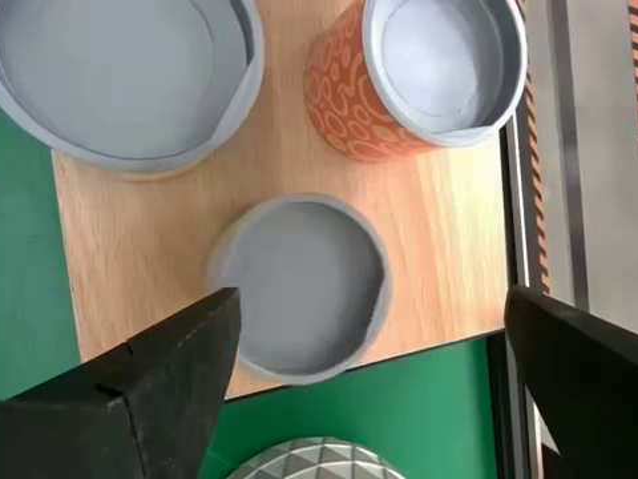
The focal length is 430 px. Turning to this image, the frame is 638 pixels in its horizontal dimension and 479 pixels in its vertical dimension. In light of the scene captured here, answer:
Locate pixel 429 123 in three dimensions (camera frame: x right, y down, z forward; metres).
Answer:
(0.035, -0.037, 0.135)

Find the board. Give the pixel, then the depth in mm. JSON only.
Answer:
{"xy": [453, 266], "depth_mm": 207}

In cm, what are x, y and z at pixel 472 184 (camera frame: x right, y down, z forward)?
(7.6, -2.7, 20.8)

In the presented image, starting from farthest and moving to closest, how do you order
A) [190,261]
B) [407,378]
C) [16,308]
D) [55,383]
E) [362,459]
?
1. [407,378]
2. [362,459]
3. [16,308]
4. [190,261]
5. [55,383]

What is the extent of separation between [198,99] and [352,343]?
97mm

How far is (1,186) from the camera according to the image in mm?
182

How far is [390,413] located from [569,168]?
1518mm

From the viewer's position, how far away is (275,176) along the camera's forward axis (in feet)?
0.57

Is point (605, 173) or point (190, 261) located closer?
point (190, 261)

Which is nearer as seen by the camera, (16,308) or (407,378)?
(16,308)

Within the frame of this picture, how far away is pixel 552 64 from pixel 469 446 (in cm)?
150.8

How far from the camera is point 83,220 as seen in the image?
6.02 inches

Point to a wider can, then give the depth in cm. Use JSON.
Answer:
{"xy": [120, 73], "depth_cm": 10.7}

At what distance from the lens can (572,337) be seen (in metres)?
0.08

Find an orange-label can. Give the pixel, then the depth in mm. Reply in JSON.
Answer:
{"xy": [415, 73], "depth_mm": 135}

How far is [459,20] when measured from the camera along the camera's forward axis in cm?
14.1

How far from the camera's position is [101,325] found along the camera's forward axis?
0.512 ft

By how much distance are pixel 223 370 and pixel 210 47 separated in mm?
81

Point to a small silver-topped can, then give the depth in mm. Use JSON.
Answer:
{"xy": [306, 300], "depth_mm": 153}

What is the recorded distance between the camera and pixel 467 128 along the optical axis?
14.0 cm

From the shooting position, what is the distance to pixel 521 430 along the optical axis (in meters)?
0.27
